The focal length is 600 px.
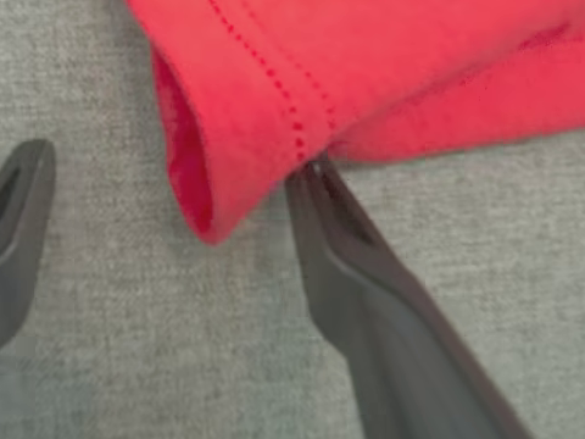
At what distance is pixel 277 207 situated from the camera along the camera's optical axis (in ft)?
0.344

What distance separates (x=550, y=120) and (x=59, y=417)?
105mm

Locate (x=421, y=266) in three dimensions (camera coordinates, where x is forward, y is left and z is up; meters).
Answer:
(0.117, -0.022, -0.008)

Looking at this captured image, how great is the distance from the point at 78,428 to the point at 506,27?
0.324 ft

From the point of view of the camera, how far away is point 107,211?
0.307ft

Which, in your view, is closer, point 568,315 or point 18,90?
point 18,90

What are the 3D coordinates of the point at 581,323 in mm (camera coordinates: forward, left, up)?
(133, -55, -19)

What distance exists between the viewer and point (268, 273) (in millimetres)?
105

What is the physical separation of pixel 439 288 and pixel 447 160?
0.077ft

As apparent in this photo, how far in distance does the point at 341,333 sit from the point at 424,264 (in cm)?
3.9

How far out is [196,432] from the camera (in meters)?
0.103

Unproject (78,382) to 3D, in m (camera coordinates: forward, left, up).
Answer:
(0.094, 0.034, -0.026)

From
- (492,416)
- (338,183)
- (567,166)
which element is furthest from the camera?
(567,166)

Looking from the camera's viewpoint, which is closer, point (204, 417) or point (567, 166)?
point (204, 417)

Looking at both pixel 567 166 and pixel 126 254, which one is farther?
pixel 567 166

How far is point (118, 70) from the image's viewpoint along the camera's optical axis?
9.4 centimetres

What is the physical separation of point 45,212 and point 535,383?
99mm

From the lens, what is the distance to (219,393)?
0.104 m

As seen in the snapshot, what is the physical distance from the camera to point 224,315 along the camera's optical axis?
103 millimetres

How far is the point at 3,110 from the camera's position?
8.6cm

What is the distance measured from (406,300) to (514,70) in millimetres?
65

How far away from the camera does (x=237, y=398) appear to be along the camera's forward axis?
0.105 metres

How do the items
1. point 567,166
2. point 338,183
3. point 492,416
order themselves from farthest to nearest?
1. point 567,166
2. point 338,183
3. point 492,416
